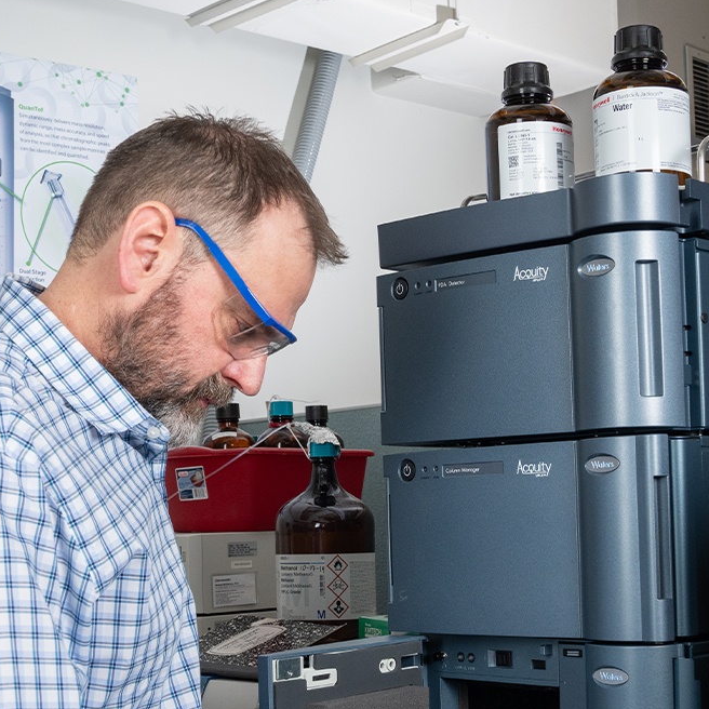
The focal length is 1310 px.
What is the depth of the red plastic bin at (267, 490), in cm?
188.7
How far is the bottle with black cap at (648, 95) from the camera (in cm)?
122.3
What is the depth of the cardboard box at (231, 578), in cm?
195.7
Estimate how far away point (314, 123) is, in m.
2.957
